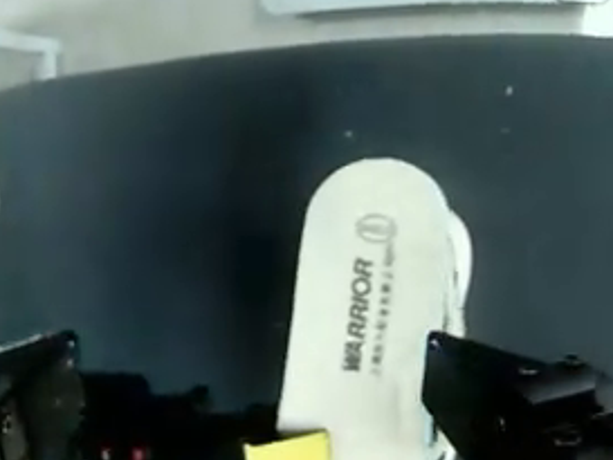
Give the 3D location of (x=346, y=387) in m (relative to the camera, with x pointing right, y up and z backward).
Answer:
(0.020, -0.072, -0.209)

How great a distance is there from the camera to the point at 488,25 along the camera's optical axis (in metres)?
0.917

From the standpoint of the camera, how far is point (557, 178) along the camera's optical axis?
308 millimetres

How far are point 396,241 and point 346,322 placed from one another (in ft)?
0.137

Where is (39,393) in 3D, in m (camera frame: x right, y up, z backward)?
(-0.050, -0.033, -0.077)

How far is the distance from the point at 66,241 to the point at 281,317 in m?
0.262

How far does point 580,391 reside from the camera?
71 mm

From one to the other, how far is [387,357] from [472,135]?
190 millimetres

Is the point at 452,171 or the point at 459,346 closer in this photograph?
the point at 459,346

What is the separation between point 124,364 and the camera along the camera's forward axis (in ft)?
1.586

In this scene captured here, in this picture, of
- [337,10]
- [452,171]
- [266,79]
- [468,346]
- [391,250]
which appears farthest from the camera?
[337,10]

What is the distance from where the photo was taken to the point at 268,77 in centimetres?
36.6

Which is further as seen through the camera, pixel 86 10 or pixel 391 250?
pixel 86 10

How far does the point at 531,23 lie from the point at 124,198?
0.910 meters

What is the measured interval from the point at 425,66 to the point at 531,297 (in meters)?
0.189

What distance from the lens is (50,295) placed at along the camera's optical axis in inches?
19.98

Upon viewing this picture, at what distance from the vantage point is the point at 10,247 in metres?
0.523

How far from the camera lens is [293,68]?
0.357m

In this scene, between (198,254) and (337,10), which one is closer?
(198,254)

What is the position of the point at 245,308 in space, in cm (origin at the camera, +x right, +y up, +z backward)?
(-5.2, -7.0, -41.4)

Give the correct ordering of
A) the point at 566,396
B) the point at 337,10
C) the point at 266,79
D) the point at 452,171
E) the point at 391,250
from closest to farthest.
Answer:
the point at 566,396
the point at 391,250
the point at 452,171
the point at 266,79
the point at 337,10

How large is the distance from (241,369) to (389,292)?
0.266 meters

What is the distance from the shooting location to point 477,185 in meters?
0.329
